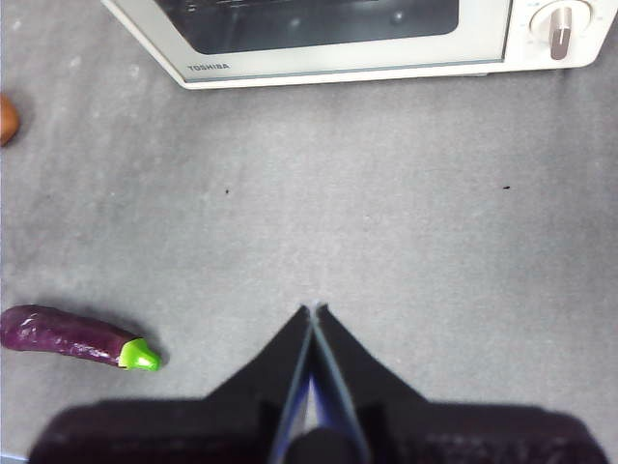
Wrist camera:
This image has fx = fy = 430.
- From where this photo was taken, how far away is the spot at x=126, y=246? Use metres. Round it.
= 0.43
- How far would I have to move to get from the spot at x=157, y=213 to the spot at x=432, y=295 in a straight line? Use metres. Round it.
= 0.27
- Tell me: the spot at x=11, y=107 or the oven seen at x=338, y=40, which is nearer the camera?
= oven seen at x=338, y=40
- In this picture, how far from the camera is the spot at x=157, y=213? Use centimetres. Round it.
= 43
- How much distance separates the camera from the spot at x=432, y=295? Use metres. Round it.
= 0.34
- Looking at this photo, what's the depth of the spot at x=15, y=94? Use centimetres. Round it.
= 54
